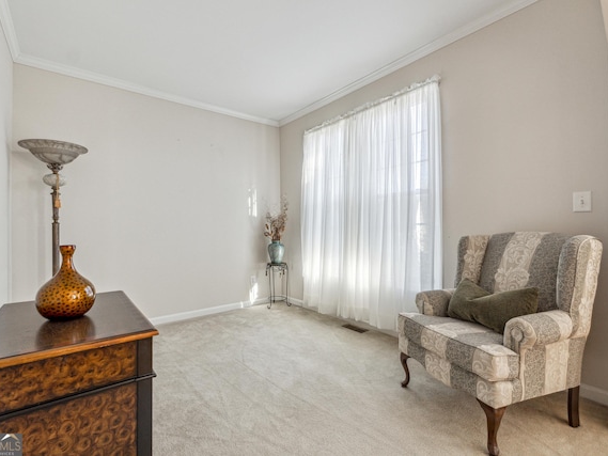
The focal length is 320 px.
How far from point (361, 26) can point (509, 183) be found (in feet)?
5.51

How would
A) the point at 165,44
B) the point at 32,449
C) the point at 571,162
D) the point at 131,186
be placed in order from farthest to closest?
1. the point at 131,186
2. the point at 165,44
3. the point at 571,162
4. the point at 32,449

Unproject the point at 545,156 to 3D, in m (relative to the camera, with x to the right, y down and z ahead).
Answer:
(1.66, -0.49, 2.26)

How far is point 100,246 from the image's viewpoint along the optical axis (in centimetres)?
331

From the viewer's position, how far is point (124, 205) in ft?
11.4

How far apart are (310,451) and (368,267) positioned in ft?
6.75

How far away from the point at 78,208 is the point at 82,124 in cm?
87

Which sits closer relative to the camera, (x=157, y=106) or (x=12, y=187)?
(x=12, y=187)

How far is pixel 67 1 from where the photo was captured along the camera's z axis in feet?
7.31

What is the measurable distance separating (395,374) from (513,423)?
0.77m

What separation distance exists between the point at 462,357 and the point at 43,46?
3.98 metres

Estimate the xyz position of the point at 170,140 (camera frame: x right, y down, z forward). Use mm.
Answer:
(-1597, -1046, 3805)

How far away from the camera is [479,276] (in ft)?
7.58

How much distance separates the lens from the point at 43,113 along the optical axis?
9.91 ft

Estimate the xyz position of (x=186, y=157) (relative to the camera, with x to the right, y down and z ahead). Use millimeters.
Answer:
(-1446, -866, 3920)

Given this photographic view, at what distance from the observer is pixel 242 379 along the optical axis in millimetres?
2345

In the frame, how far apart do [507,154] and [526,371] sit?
157cm

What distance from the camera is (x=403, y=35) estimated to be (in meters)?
2.76

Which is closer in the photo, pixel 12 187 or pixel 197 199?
pixel 12 187

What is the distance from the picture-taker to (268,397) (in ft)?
6.88

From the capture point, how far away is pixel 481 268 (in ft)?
7.61

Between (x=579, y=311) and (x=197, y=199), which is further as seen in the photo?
(x=197, y=199)

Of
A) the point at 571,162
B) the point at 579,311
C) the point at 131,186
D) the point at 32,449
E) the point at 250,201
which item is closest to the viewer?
the point at 32,449
